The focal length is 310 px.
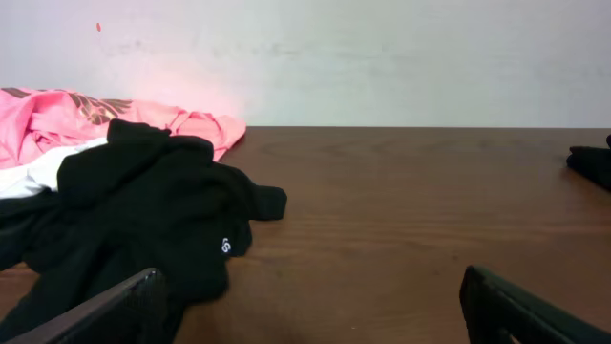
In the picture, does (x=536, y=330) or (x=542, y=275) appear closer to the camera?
(x=536, y=330)

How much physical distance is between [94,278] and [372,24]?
0.551 metres

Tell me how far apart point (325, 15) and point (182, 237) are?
0.446m

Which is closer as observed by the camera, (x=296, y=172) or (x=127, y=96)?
(x=296, y=172)

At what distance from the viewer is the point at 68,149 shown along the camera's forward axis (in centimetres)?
30.3

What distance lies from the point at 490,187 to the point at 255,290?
0.400 meters

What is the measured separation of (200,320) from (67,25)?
19.79 inches

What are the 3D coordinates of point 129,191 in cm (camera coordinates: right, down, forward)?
(-15.2, 1.6, 26.2)

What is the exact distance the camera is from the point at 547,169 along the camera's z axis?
0.556 m

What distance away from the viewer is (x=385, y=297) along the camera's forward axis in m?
0.294

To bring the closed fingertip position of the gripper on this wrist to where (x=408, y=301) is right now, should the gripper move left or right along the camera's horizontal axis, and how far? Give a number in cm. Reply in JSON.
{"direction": "right", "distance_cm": 9.6}

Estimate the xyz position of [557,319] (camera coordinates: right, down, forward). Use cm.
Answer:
(4.9, 2.9, 6.1)

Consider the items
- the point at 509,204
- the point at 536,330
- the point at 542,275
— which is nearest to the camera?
the point at 536,330

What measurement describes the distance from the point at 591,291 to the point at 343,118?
45.6 centimetres

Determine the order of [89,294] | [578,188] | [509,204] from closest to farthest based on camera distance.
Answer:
[89,294] → [509,204] → [578,188]

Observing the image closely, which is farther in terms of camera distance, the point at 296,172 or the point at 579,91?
the point at 579,91

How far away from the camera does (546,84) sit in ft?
2.256

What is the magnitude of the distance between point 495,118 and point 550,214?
0.343 m

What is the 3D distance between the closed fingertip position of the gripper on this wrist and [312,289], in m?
0.215

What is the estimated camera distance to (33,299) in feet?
0.667

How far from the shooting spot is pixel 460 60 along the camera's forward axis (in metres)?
0.623

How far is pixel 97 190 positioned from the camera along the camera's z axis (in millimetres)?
254

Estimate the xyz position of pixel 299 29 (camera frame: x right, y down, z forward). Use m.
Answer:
(-0.015, -0.250, 0.540)

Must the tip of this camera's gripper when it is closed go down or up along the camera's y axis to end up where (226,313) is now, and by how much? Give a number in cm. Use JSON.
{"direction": "down", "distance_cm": 8.8}

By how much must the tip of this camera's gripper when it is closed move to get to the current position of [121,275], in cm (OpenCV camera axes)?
(-13.6, 4.2, 13.0)

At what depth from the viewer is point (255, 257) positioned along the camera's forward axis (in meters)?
0.325

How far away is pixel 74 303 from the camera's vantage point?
21.0cm
